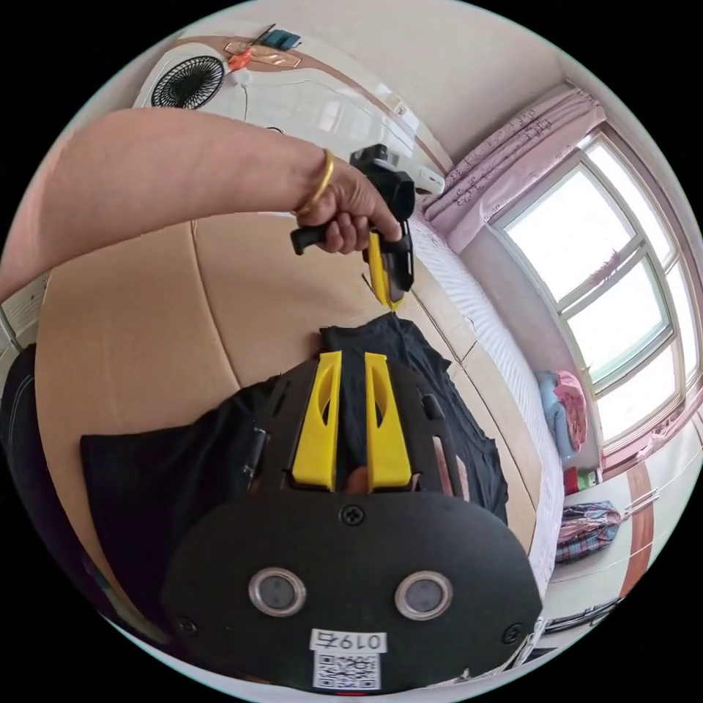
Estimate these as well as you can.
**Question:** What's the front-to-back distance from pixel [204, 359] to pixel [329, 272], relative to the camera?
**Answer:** 21.4 centimeters

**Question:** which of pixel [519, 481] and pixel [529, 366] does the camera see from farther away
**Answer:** Pixel [529, 366]

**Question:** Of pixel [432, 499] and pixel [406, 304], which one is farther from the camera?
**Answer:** Pixel [406, 304]

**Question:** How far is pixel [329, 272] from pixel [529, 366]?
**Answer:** 195.7 centimeters

